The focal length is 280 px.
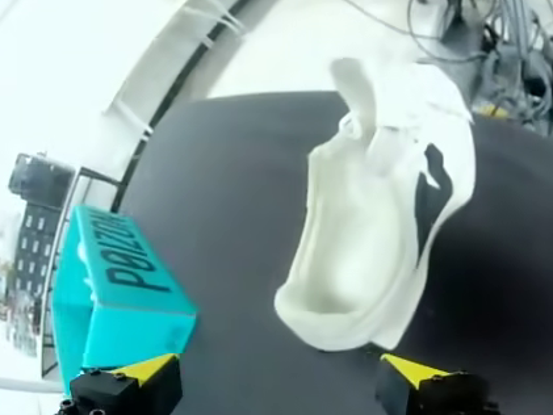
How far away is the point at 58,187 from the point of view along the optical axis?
193.9 centimetres

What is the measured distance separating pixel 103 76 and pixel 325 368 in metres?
3.076

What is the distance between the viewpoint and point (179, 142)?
60.3 centimetres

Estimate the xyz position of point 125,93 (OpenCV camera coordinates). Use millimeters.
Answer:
(-1593, -1288, 2497)

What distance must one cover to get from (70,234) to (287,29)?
2.322 m

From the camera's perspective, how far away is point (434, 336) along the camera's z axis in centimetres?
19.0

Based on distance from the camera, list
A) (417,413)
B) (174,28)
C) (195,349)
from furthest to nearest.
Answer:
(174,28)
(195,349)
(417,413)

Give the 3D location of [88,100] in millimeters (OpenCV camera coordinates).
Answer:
(-1846, -1163, 2170)

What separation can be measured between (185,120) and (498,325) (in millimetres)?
688

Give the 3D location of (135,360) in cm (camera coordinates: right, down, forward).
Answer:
(-19.9, 20.3, 30.5)

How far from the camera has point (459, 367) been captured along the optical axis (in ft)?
0.542

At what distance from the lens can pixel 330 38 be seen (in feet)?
5.547

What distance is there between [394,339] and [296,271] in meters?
0.112

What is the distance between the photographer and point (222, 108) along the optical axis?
53.3 cm

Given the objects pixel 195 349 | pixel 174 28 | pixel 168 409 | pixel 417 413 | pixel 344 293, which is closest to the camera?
pixel 417 413

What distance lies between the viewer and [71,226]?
528 mm

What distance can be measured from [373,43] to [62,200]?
272.6 centimetres

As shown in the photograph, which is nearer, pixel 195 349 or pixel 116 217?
pixel 195 349

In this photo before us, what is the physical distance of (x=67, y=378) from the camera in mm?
342

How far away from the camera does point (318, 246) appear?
194mm

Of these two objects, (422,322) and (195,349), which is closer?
(422,322)

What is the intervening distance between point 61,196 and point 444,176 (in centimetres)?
274.2

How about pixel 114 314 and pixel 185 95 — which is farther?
pixel 185 95
